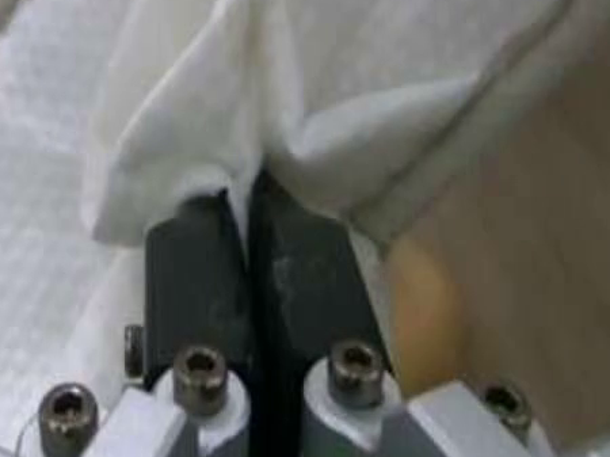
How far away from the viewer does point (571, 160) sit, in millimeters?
780 millimeters.
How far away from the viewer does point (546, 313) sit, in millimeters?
656 millimeters.
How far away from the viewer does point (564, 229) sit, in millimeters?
718 millimeters.
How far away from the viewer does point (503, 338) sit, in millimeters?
641 millimeters.
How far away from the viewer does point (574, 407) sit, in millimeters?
596 millimeters.
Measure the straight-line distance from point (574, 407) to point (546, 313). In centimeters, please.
7.9 centimeters.
